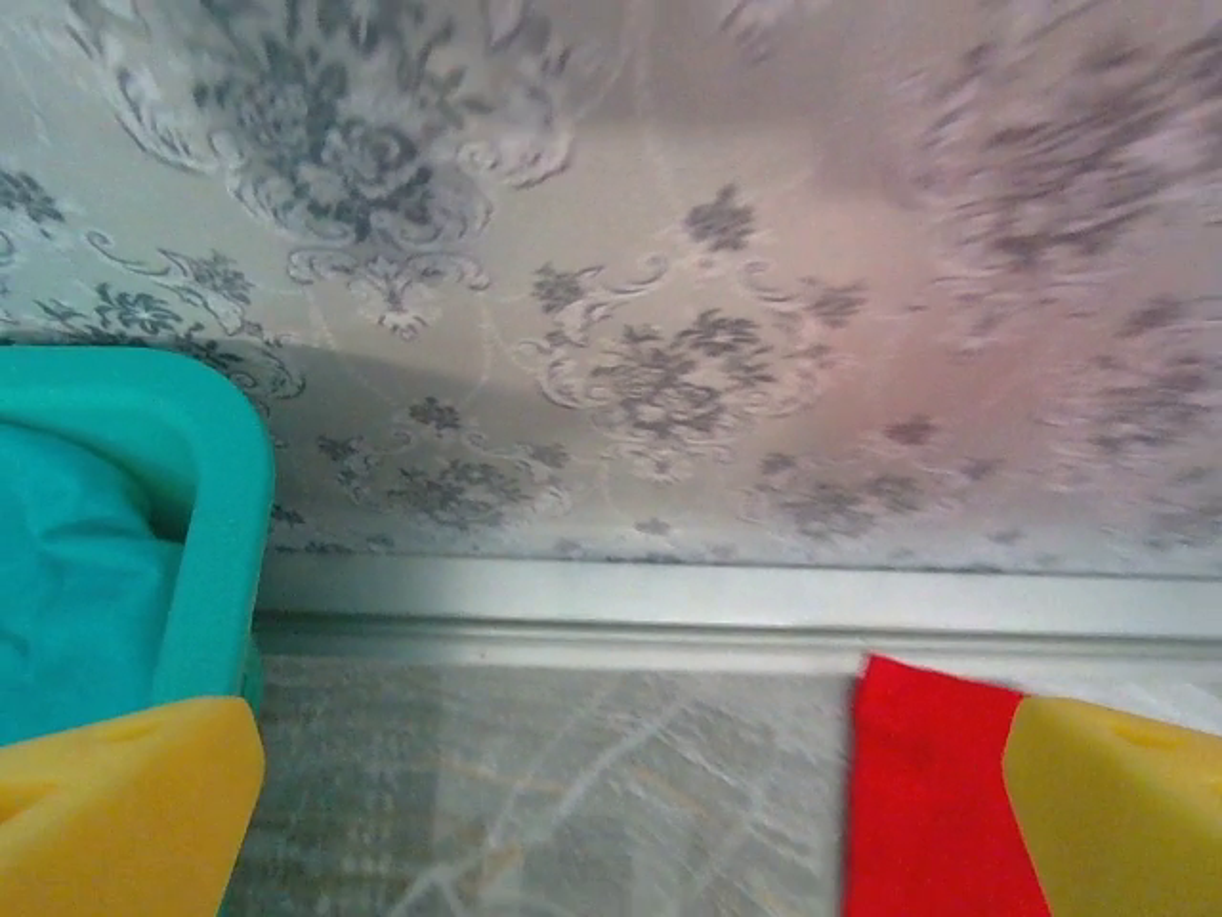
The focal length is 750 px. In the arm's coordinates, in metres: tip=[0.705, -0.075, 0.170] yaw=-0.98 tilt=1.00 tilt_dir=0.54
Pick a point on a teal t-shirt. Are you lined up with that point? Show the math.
Teal t-shirt: at (67, 574)
Where the gripper would land if it went straight down: (601, 837)
Error right in the image ~ -0.114 m
Error up in the image ~ 0.042 m
Image right, in the arm's axes = (cos(yaw), sin(yaw)) = (cos(-0.98), sin(-0.98)) = (0.557, -0.830)
Image up, in the arm's axes = (-sin(yaw), cos(yaw)) = (0.830, 0.557)
Move = error right * image right + error up * image up = -0.114 * (0.557, -0.830) + 0.042 * (0.830, 0.557) = (-0.029, 0.118) m
Goal = tip + move = (0.705, -0.075) + (-0.029, 0.118) = (0.676, 0.043) m
Length of the move = sqrt((-0.029)**2 + 0.118**2) = 0.122 m
Lined up (within 0.02 m)? 0.122 >= 0.02, so no
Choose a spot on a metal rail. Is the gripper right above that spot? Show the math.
Metal rail: at (726, 602)
Where the gripper would land if it went straight down: (601, 837)
Error right in the image ~ 0.041 m
Error up in the image ~ 0.070 m
Image right, in the arm's axes = (cos(yaw), sin(yaw)) = (cos(-0.98), sin(-0.98)) = (0.557, -0.830)
Image up, in the arm's axes = (-sin(yaw), cos(yaw)) = (0.830, 0.557)
Move = error right * image right + error up * image up = 0.041 * (0.557, -0.830) + 0.070 * (0.830, 0.557) = (0.081, 0.005) m
Goal = tip + move = (0.705, -0.075) + (0.081, 0.005) = (0.786, -0.070) m
Length of the move = sqrt(0.081**2 + 0.005**2) = 0.081 m
Lined up (within 0.02 m)? 0.081 >= 0.02, so no
